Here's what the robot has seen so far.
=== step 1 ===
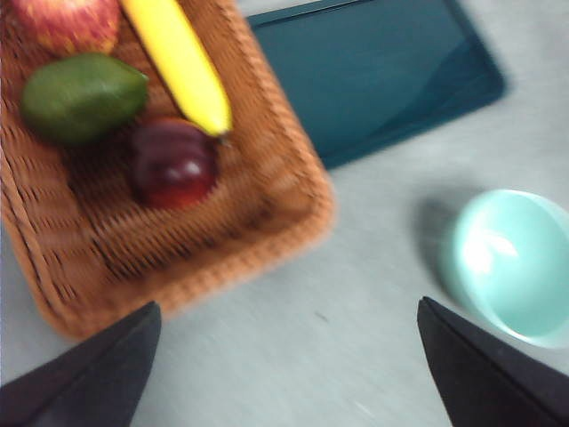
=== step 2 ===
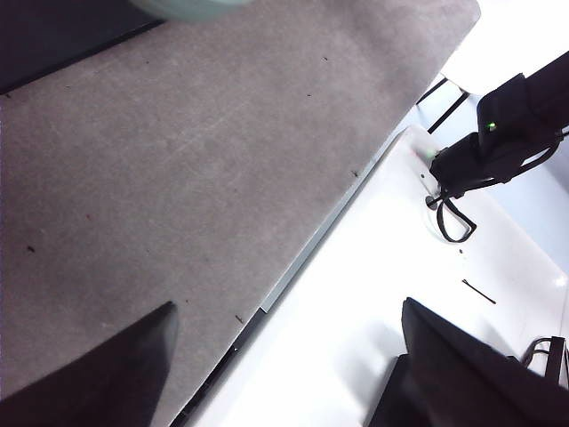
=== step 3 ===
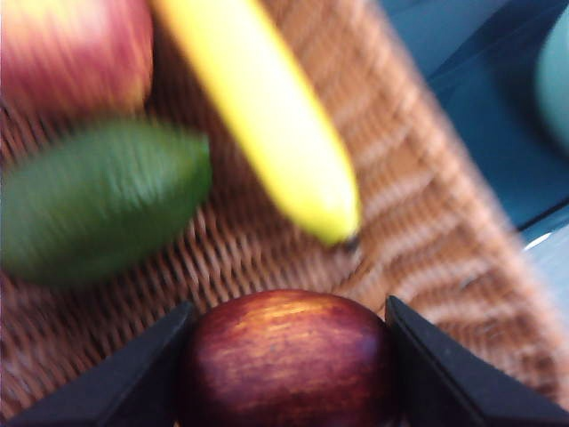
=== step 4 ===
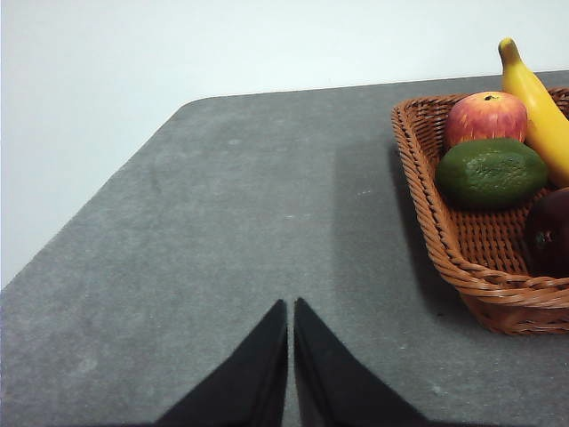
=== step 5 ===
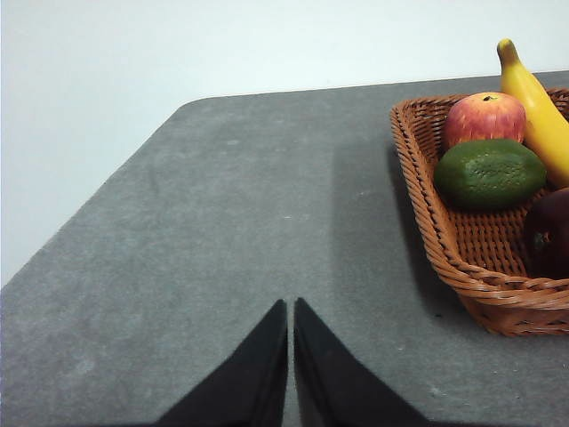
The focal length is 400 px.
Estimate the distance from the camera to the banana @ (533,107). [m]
0.369 meters.
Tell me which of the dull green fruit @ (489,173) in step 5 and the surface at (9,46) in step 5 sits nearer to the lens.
The dull green fruit @ (489,173) in step 5.
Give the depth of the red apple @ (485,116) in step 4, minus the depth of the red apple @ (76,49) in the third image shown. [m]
0.222 meters.
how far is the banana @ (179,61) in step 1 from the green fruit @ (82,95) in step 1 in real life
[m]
0.073 meters.
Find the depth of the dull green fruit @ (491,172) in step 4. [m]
0.329 meters.
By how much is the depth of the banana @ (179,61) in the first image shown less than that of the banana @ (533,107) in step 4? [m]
0.066 meters.
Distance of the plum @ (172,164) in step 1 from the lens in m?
0.261 meters.
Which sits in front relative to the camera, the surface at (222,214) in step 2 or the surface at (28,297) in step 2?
The surface at (28,297) in step 2.
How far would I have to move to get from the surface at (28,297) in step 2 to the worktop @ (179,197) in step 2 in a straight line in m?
0.129 meters.
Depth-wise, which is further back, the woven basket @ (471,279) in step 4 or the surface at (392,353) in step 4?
The surface at (392,353) in step 4.
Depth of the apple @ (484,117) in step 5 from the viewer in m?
0.369 meters.
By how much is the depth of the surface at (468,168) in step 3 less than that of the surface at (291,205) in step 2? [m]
0.174 meters.
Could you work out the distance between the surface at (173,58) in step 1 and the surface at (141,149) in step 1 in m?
0.086 meters.
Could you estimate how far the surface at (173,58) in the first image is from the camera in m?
0.304 meters.
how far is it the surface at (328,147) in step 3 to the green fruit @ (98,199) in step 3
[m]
0.090 meters.
